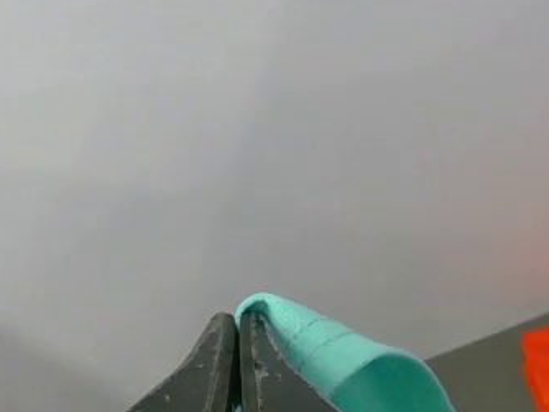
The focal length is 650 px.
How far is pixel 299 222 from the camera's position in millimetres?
907

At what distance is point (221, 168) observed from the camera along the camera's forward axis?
0.877 meters

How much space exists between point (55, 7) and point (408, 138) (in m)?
0.473

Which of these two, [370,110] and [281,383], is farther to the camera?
[370,110]

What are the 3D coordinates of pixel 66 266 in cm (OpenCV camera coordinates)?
(-31.6, 9.2, 96.5)

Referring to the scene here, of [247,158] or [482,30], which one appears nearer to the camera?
[482,30]

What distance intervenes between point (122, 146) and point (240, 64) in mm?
199

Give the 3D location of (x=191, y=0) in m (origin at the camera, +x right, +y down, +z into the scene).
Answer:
(-0.100, -0.246, 0.780)

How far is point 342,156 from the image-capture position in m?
0.859

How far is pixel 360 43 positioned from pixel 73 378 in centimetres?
71.6

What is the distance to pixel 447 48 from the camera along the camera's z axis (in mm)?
788

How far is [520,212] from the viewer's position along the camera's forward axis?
878mm

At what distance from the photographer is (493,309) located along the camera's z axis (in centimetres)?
95.1

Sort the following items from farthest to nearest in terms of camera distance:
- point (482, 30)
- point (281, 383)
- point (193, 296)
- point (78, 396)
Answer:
1. point (78, 396)
2. point (193, 296)
3. point (482, 30)
4. point (281, 383)

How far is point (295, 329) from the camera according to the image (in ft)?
0.447

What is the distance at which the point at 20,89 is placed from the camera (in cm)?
84.3

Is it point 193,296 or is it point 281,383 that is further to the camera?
point 193,296

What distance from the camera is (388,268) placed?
931mm

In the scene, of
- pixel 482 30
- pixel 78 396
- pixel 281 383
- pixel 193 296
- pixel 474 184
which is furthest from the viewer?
pixel 78 396

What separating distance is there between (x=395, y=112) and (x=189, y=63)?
26.7cm

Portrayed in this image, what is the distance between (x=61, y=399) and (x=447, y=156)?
29.77 inches

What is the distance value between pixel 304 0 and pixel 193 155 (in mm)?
247

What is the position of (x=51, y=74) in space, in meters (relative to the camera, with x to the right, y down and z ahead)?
(-0.289, -0.170, 0.831)
